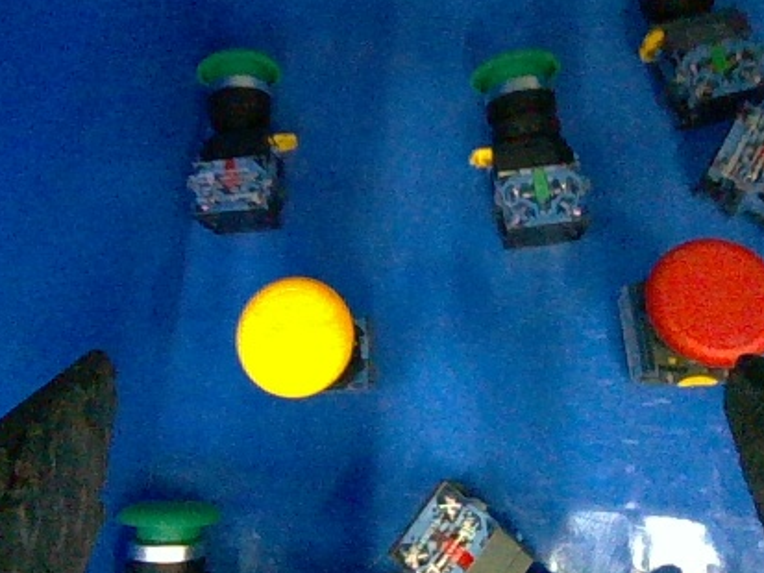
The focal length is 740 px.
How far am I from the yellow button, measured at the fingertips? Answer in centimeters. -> 13.0
